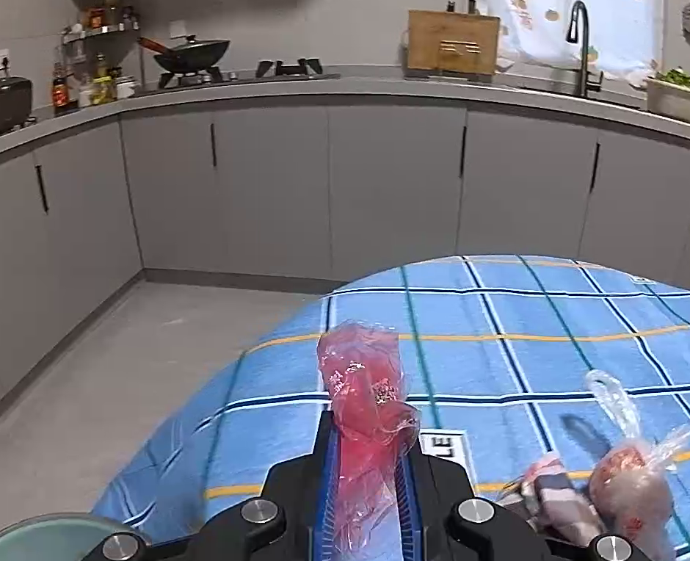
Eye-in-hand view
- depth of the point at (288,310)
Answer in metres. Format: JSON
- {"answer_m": 1.611}
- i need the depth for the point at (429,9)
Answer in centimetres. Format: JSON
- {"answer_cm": 161.7}
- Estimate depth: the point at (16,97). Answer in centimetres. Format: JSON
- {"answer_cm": 113.4}
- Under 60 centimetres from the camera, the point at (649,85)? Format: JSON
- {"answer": false}
